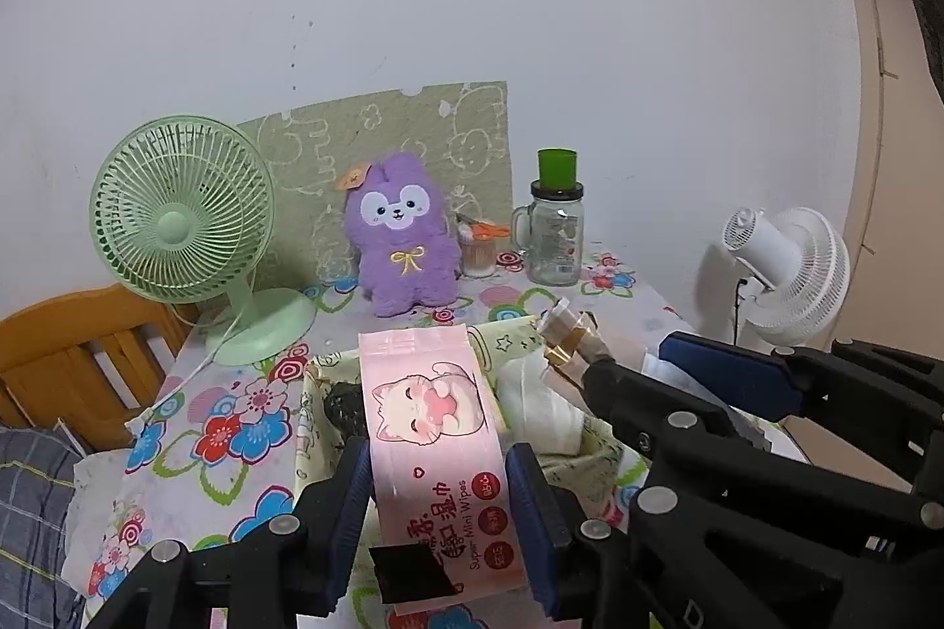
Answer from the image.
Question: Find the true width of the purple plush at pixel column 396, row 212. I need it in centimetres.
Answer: roughly 12.4 centimetres

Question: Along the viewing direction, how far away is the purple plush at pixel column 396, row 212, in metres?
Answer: The purple plush at pixel column 396, row 212 sits about 0.505 metres away.

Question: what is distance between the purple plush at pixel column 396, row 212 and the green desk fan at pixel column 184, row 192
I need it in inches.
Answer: Estimated: 10.6 inches.

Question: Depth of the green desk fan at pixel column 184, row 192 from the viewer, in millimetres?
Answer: Somewhere near 322 millimetres.

